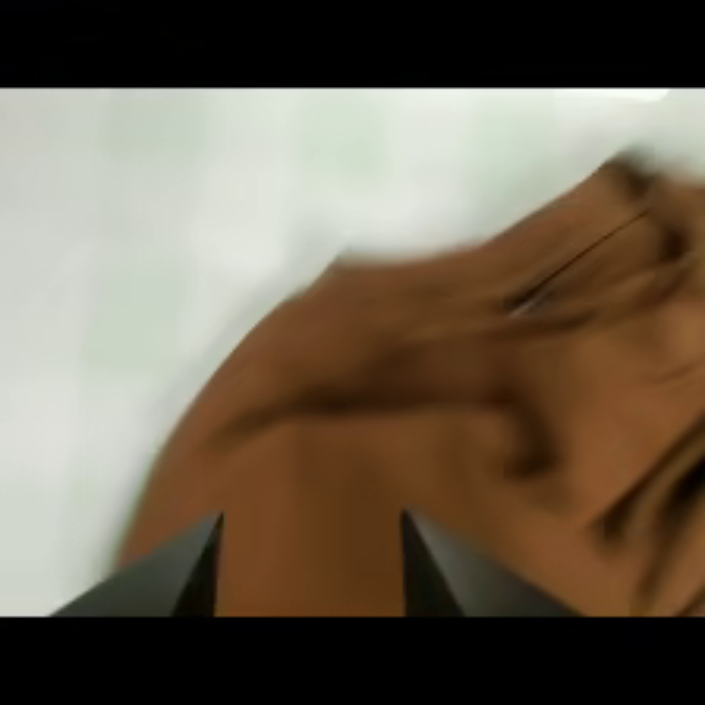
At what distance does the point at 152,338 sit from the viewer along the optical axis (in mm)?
307

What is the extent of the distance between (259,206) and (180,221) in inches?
1.42

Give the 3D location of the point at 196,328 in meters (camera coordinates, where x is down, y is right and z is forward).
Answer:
(-0.027, -0.047, 0.312)

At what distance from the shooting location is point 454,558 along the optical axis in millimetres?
160

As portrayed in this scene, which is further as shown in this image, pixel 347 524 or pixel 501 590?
pixel 347 524

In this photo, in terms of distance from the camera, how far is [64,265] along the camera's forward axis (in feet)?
0.991

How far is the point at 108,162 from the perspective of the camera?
309 mm

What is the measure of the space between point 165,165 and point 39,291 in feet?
0.252

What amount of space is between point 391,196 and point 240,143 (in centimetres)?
7.4

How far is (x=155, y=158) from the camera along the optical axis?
31.4 centimetres

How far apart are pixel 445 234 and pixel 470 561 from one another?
21.7cm

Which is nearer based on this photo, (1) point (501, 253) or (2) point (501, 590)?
(2) point (501, 590)

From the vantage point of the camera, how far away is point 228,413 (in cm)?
30.0

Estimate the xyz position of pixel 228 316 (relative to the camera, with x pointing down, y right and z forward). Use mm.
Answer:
(-33, -34, 315)

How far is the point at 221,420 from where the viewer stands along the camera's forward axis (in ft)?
0.982

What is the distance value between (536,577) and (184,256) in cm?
20.1

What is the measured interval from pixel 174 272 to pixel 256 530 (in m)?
0.116

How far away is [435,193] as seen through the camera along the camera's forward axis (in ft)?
1.124

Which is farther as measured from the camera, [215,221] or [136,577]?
[215,221]

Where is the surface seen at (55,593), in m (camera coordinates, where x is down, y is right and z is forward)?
(0.080, -0.099, 0.285)

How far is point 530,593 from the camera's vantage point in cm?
14.3
